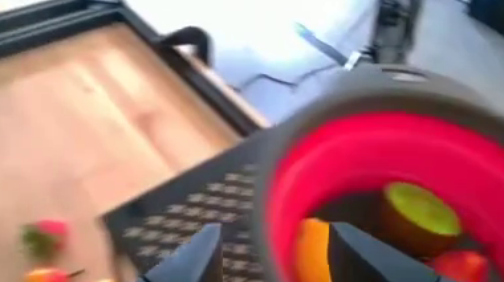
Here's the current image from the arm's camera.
If the red strawberry located at x=462, y=265 tows the orange fruit located at x=311, y=245 behind it, which way is the pair heading in the image, left or right?
(a) left (b) right
Answer: (b)
To get the orange fruit located at x=311, y=245 sliding away from the red strawberry located at x=462, y=265, which side of it do I hit, right or left, camera view?
(a) right (b) left
Answer: (a)
